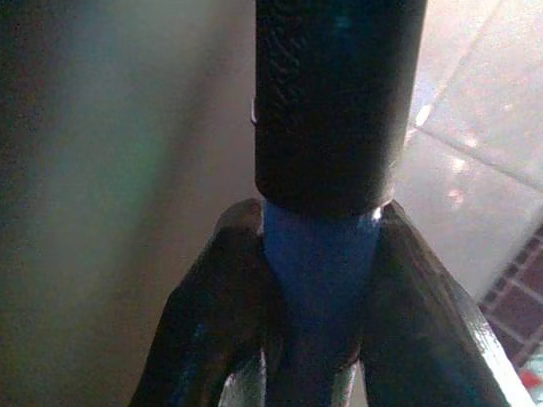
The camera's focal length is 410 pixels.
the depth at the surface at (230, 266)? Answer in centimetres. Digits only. 6.9
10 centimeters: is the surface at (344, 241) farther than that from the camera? nope
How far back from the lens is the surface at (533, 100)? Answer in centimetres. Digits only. 48.8
